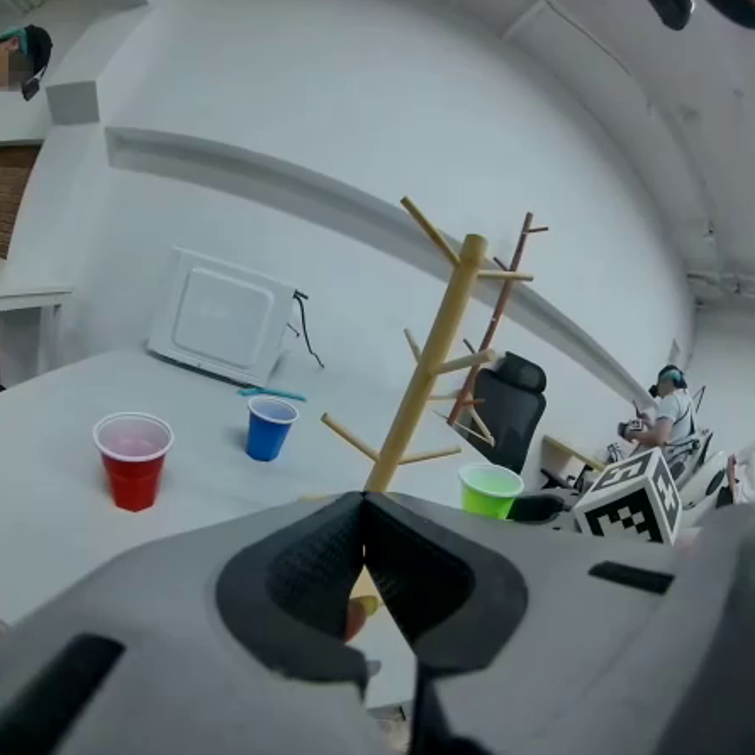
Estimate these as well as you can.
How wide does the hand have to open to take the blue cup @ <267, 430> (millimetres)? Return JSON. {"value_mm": 59}
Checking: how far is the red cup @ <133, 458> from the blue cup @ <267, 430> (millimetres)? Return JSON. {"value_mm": 180}
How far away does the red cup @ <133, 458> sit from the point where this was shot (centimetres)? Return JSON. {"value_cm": 16.1}
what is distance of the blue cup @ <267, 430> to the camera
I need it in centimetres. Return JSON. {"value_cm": 33.2}
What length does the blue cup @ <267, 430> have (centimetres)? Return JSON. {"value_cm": 9.5}
